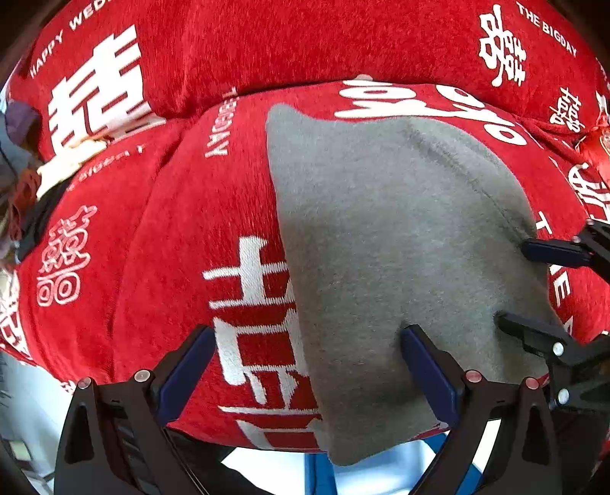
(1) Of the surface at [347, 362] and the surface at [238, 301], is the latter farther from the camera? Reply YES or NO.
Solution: YES
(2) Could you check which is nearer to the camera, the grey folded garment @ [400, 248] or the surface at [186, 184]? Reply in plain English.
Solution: the grey folded garment @ [400, 248]
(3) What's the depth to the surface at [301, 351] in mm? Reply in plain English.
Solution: The depth is 151 mm.
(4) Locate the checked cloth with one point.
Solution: I don't see a checked cloth.
